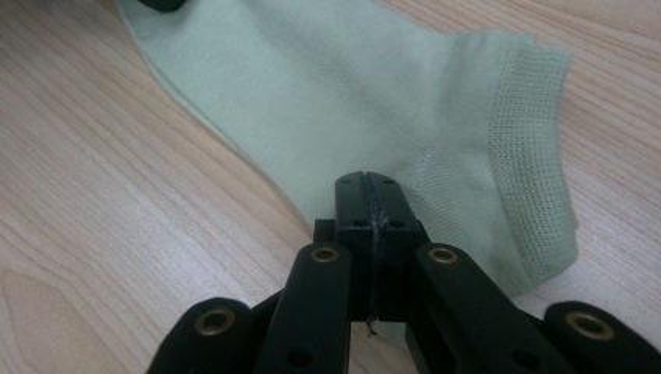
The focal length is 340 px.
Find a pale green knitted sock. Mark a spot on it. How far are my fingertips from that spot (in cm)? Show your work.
Where the fingertips would meet: at (356, 206), depth ≈ 11.2 cm
Pale green knitted sock: at (339, 91), depth ≈ 12.7 cm
Forward = object depth - fingertip depth = 12.7 - 11.2 = 1.5 cm
Right of the fingertips ≈ -0.5 cm
Down from the fingertips ≈ -4.2 cm
Distance = sqrt(forward^2 + right^2 + down^2) = sqrt(1.5^2 + (-0.5)^2 + (-4.2)^2) = 4.5 cm
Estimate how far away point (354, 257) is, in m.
0.077
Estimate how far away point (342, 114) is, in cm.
12.5
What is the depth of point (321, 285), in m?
0.062
